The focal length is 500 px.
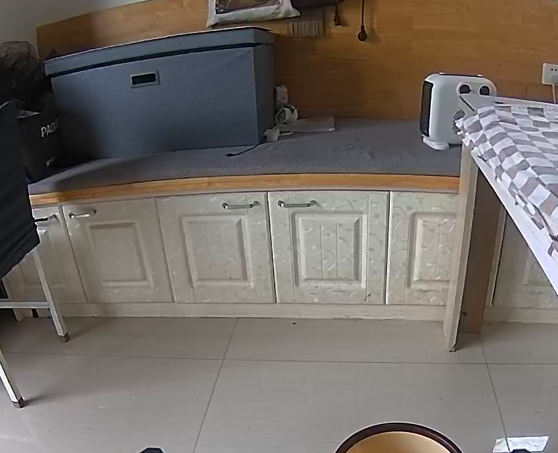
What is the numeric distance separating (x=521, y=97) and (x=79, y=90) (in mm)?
1566

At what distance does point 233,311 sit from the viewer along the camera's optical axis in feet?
5.315

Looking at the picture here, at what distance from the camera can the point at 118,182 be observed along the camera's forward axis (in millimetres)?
1457

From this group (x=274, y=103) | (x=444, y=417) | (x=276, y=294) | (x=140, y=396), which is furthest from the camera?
(x=274, y=103)

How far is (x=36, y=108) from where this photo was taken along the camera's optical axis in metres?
1.577

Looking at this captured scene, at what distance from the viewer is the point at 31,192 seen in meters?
1.502

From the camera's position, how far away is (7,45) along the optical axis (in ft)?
5.165

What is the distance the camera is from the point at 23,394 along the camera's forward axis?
53.85 inches

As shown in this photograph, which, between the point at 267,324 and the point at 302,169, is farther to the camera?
the point at 267,324

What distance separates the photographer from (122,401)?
1304 millimetres

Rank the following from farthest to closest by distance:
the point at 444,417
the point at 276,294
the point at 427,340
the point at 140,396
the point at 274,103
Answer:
the point at 274,103
the point at 276,294
the point at 427,340
the point at 140,396
the point at 444,417

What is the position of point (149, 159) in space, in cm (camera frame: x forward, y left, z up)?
(157.4, 41.5, 22.4)

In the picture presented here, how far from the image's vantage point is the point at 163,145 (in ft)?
5.289

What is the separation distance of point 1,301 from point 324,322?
1.163 m

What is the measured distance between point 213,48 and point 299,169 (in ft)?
1.590

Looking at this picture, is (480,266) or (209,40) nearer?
(480,266)

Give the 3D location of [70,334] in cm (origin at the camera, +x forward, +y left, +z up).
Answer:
(164.1, 74.4, -34.8)

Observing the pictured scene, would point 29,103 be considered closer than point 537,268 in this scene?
No

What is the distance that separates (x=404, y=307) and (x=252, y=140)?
2.316ft

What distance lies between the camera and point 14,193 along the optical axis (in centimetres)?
132.8

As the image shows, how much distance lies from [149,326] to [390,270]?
81.8 cm

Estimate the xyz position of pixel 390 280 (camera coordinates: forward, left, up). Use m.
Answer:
(1.487, -0.336, -0.159)

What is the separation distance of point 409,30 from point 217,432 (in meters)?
1.476
